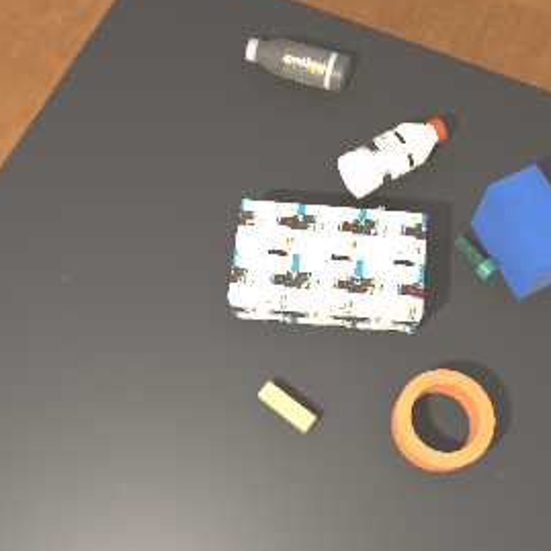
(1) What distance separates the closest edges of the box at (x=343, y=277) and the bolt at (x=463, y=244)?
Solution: 43 mm
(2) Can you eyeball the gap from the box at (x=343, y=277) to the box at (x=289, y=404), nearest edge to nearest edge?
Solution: 79 mm
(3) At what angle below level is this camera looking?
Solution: 68°
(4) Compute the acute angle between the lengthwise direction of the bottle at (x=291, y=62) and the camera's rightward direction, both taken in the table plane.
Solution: 19°
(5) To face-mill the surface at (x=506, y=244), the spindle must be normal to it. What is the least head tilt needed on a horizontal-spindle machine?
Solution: 0°
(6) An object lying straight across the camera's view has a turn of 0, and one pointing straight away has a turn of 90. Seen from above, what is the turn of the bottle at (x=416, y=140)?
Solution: 30°
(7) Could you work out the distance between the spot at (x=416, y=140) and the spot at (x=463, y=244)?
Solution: 144 mm
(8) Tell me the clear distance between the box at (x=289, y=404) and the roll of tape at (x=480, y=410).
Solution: 88 mm
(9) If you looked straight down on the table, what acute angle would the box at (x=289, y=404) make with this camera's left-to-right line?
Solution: 39°
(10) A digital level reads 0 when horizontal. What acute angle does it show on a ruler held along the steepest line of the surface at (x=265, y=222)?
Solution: 0°
